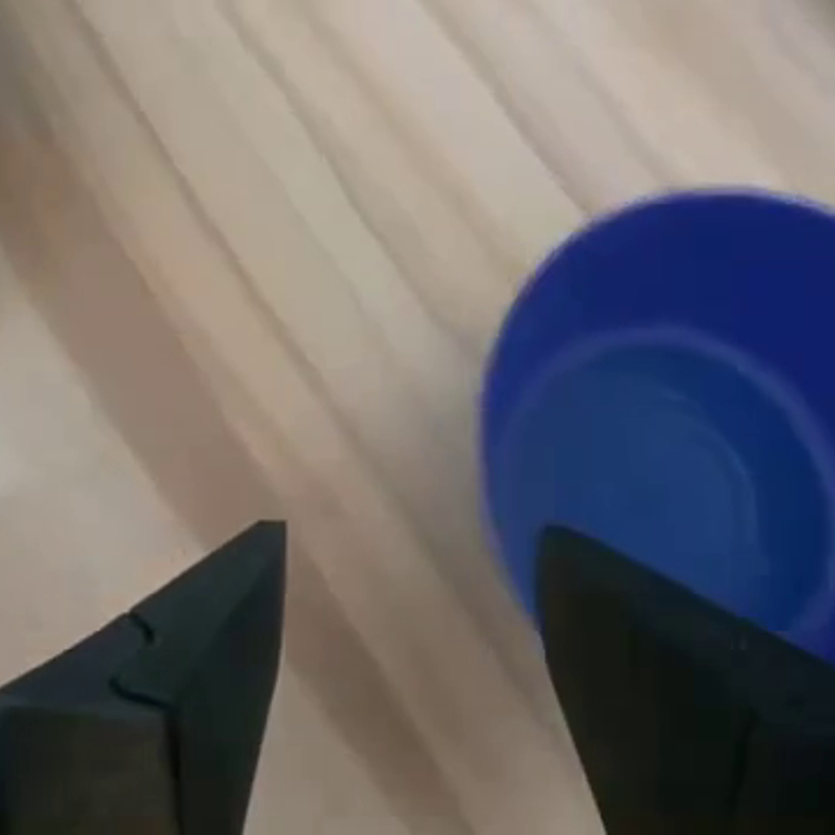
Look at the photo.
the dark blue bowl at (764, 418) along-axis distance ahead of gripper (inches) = 3.4
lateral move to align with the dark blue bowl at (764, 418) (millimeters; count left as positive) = -95
